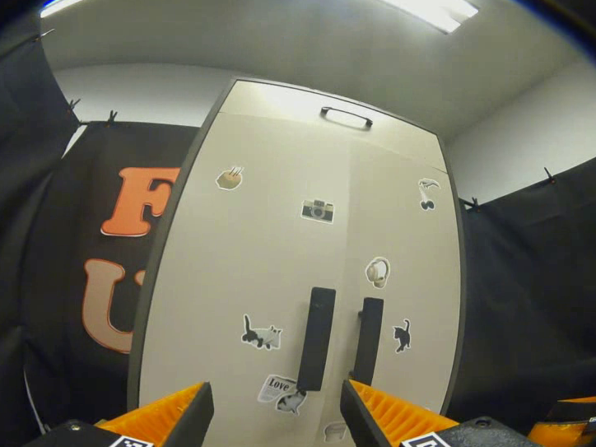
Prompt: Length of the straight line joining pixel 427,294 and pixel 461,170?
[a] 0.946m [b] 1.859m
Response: b

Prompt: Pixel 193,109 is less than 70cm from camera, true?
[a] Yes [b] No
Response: b

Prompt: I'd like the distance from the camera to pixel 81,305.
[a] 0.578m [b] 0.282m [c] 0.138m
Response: a

